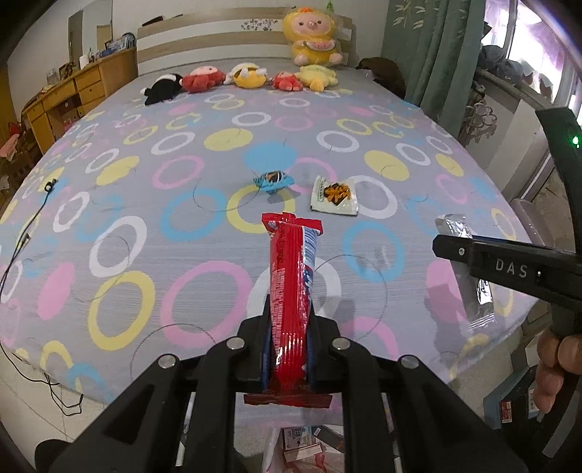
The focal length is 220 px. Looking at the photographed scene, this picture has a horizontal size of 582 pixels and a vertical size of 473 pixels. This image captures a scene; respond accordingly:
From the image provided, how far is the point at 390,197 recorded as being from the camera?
0.369 metres

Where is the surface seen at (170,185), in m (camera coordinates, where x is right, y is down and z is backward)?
(-0.206, -0.104, -0.341)

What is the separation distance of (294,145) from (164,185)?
0.896 ft

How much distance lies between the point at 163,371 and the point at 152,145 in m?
0.549

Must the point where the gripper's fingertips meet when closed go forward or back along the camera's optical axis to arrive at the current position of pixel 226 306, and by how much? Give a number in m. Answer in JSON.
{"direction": "forward", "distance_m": 0.099}

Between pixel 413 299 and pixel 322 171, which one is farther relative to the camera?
pixel 322 171

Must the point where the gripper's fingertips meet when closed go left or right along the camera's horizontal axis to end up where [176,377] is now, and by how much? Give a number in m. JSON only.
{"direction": "left", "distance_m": 0.035}

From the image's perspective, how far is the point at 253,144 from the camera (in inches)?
16.99

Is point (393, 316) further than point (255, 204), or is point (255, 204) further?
point (255, 204)

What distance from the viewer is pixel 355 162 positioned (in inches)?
16.80

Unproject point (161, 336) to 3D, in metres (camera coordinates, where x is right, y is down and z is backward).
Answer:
(-0.137, 0.098, -0.198)

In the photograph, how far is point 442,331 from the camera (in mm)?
224

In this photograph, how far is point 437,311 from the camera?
240 millimetres

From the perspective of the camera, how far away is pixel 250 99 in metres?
0.633

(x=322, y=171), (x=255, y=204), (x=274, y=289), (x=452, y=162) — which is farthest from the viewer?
(x=452, y=162)

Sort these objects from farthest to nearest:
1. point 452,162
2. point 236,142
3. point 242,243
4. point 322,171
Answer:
point 452,162
point 236,142
point 322,171
point 242,243

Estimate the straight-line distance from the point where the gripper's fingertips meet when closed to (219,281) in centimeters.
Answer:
14.0

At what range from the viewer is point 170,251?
0.263 m

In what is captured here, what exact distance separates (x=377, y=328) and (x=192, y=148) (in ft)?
1.530

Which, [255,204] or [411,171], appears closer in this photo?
[255,204]

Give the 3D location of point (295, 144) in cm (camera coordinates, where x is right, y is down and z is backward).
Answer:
(1.5, -21.5, -44.6)

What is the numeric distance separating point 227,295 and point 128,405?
0.197 meters

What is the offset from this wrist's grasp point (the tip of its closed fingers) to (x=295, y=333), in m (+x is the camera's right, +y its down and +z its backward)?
(0.003, 0.001, 0.044)

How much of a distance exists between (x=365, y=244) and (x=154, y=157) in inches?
17.72

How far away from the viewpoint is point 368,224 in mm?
323

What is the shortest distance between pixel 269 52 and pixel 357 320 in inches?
75.60

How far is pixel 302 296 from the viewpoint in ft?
0.322
